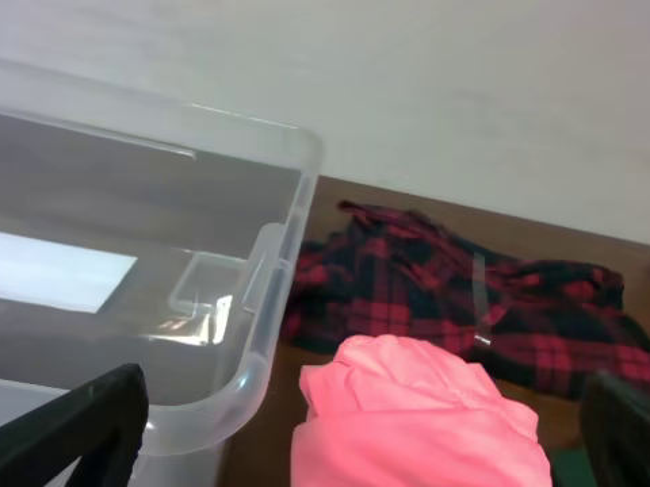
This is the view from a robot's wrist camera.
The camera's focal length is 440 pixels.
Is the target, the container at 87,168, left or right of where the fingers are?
left

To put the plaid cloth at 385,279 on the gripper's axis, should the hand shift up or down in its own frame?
down

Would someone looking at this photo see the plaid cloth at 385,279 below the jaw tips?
no

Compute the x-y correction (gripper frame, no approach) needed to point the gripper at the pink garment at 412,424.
right by 2.8 centimetres, down by 12.6 centimetres

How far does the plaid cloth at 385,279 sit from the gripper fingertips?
27.0 centimetres

